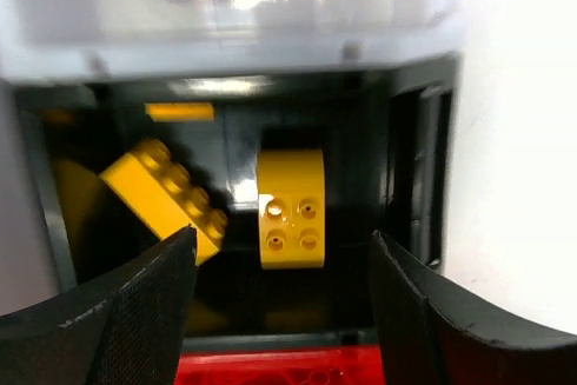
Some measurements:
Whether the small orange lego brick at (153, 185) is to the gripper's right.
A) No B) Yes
A
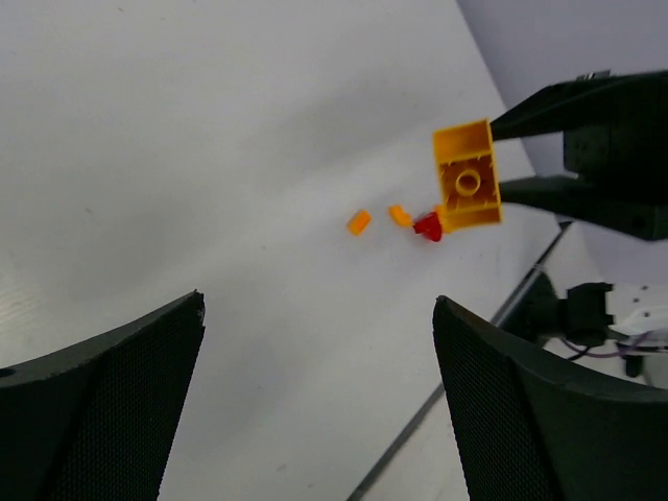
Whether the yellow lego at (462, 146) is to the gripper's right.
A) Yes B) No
A
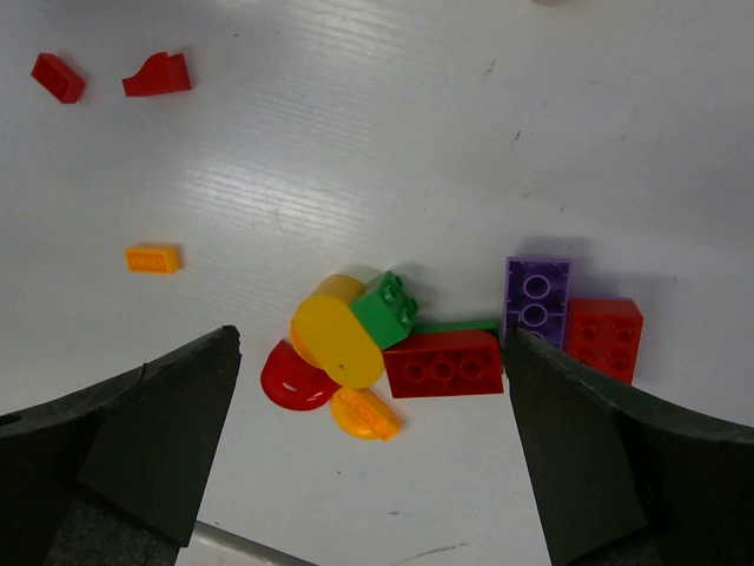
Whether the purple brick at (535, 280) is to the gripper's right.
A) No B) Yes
B
